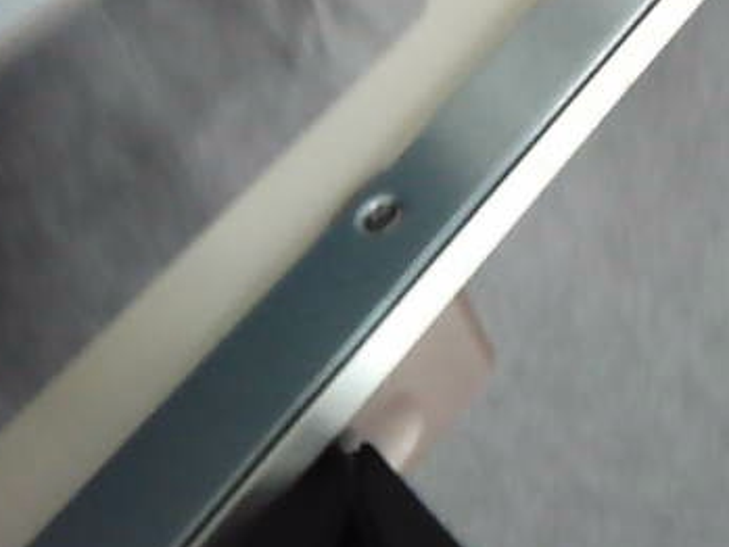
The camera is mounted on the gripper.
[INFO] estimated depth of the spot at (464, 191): 12.0 centimeters
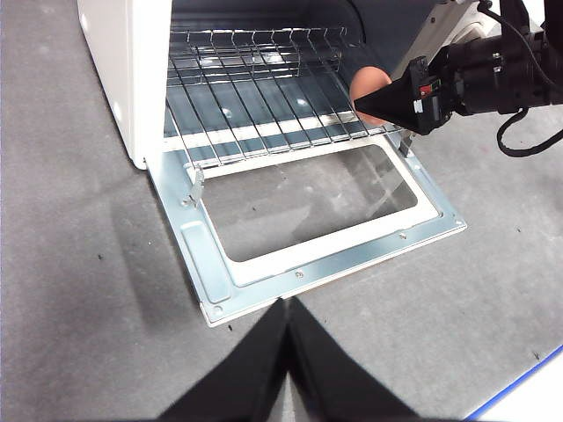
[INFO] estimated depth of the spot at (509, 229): 51.5 centimeters
